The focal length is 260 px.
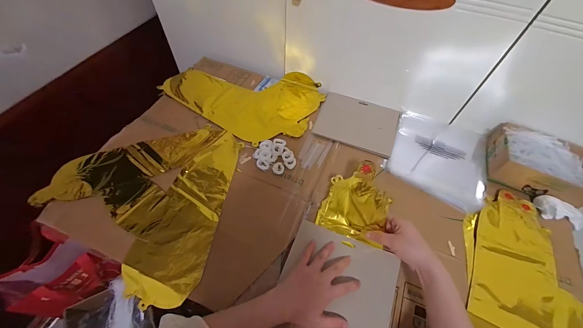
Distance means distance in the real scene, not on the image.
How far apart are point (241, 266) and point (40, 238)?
2.627ft

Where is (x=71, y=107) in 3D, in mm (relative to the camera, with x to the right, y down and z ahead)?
(-708, -180, 835)

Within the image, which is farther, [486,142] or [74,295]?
[74,295]

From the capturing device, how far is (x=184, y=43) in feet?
3.129

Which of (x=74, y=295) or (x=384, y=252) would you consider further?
(x=74, y=295)

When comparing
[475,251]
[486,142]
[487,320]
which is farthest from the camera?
[486,142]

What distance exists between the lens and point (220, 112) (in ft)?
2.201

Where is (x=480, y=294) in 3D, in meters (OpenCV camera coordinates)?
(0.331, 0.228, 0.455)

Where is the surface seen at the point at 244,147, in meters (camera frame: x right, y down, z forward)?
(-0.110, -0.038, 0.607)

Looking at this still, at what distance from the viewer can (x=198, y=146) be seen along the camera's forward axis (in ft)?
1.994

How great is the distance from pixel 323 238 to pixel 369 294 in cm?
12.3

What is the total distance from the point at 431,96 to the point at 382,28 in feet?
0.700

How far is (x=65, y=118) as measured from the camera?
2.738 ft

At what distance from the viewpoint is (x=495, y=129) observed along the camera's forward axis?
0.620m

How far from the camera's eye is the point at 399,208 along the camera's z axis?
0.577m

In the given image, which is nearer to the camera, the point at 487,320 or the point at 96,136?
the point at 487,320

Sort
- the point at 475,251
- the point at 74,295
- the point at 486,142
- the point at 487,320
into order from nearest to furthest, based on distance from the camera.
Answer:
the point at 487,320 < the point at 475,251 < the point at 486,142 < the point at 74,295

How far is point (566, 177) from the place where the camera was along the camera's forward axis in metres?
0.524

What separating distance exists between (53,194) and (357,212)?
2.058 ft

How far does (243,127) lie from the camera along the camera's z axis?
635 mm

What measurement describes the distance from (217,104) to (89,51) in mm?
599

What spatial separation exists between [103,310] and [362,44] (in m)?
1.154

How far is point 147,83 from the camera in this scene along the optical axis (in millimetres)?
1037
